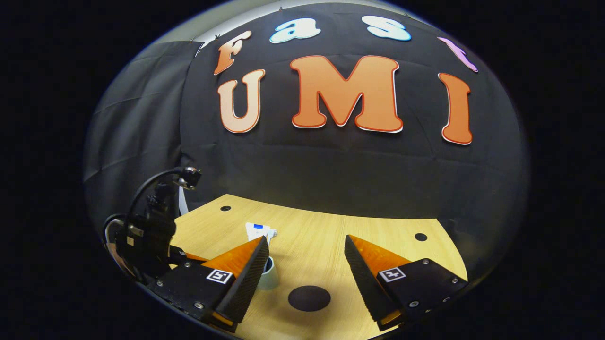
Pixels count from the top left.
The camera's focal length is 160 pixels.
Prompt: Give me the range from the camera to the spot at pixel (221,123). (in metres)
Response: 0.642 metres.

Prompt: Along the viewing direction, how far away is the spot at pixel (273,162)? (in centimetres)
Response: 60.0 centimetres.

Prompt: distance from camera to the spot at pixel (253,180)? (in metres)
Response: 0.687 metres.

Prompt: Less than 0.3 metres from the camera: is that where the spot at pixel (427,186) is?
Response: No.

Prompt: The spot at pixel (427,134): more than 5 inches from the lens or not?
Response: Yes.

